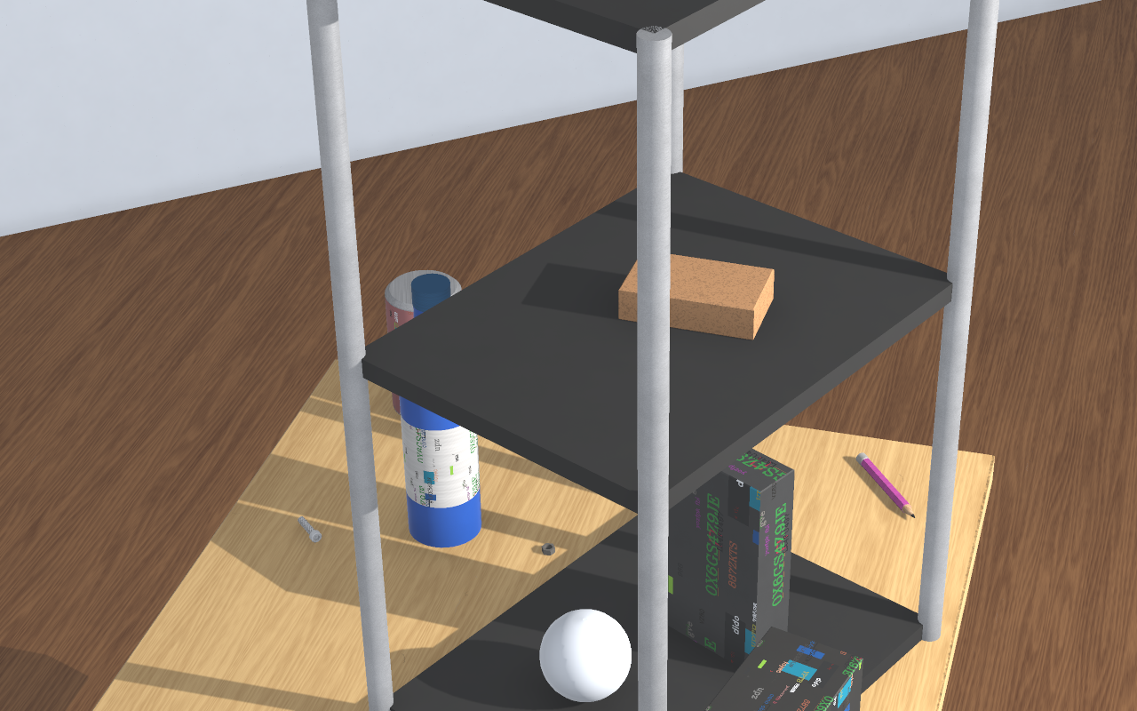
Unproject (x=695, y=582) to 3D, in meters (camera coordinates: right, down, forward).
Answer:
(0.093, 0.168, 1.643)

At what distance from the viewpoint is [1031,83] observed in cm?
441.0

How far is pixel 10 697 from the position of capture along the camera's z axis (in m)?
2.931

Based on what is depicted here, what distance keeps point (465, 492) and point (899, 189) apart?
241.1 centimetres

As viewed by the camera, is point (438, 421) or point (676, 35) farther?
point (438, 421)

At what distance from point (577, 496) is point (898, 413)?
167.0cm

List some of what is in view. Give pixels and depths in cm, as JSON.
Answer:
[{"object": "ball", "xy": [585, 655], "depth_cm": 157.9}, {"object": "bolt", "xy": [310, 530], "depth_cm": 181.2}]

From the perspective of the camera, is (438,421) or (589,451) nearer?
(589,451)

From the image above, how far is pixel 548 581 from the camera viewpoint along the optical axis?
1.738m

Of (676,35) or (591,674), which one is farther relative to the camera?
(591,674)

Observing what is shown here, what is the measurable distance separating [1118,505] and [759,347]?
1917 mm

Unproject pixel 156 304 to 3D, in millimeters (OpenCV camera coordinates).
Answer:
(-696, -86, 3763)

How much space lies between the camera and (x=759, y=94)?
172.95 inches

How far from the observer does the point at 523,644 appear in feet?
5.494

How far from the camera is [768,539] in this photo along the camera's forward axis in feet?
5.185

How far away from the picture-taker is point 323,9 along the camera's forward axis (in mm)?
1319

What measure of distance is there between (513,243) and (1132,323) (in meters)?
1.065

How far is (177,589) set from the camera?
5.779 ft
